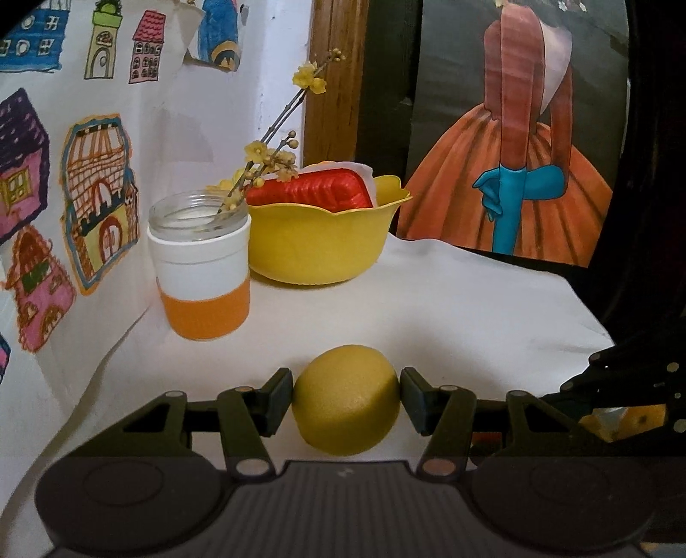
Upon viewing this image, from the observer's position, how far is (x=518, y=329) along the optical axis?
300 mm

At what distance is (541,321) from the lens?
31.7 centimetres

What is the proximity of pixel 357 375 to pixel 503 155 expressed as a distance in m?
0.674

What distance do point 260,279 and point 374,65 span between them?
0.512 m

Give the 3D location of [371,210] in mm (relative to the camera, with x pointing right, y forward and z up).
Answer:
(22, 262, 74)

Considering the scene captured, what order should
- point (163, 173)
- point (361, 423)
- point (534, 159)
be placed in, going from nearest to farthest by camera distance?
point (361, 423) < point (163, 173) < point (534, 159)

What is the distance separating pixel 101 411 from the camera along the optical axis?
160 millimetres

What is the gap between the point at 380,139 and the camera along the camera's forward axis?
60.6 cm

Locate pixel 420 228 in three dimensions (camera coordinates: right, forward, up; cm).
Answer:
(17.3, 71.0, 16.1)

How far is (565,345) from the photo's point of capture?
281 mm

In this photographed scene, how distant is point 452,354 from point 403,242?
242 mm

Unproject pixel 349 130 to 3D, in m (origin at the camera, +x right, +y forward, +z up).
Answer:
(0.005, 0.411, 0.240)

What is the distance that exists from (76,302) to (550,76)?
34.74 inches

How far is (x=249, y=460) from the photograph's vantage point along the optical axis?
61 mm

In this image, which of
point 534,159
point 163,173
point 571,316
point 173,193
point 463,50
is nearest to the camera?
point 163,173

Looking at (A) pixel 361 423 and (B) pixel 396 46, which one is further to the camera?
(B) pixel 396 46

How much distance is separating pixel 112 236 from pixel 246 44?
30.7cm

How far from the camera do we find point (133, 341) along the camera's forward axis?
207 millimetres

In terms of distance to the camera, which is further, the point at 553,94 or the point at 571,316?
the point at 553,94

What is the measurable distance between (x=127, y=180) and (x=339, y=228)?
0.176m

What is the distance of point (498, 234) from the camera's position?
700 mm

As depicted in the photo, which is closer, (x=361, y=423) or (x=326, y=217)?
(x=361, y=423)

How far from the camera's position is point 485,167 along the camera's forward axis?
2.035 ft
